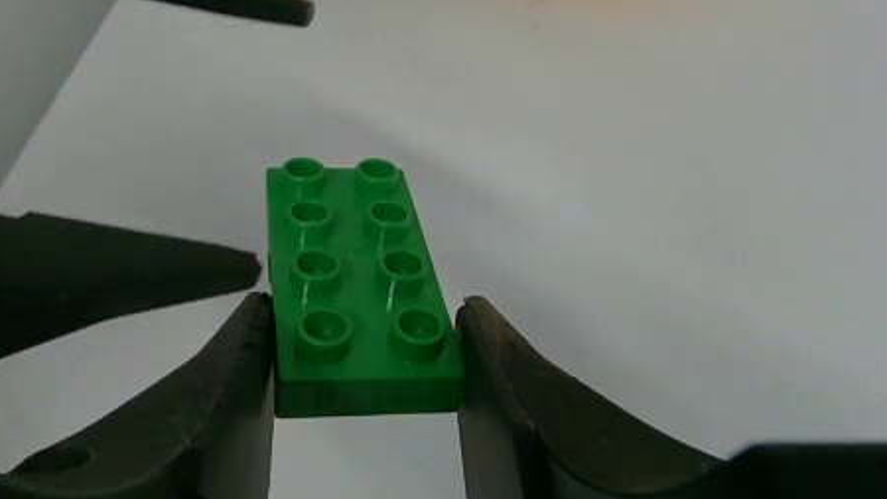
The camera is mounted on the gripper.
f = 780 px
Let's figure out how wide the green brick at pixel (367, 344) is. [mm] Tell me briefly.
The breadth of the green brick at pixel (367, 344) is about 30 mm.

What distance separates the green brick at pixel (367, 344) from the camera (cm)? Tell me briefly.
The depth of the green brick at pixel (367, 344) is 13.0 cm.

